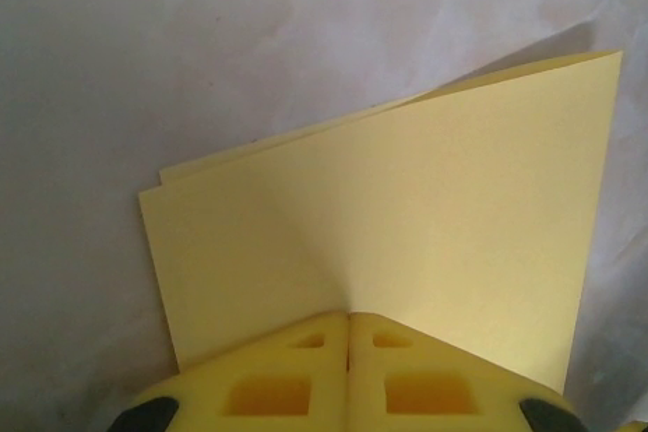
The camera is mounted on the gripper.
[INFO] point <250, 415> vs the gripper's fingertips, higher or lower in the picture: Lower.
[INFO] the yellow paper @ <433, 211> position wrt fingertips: Right: 0.6 inches, up: 0.7 inches, forward: 0.5 inches.
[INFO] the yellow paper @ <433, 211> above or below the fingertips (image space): Above.
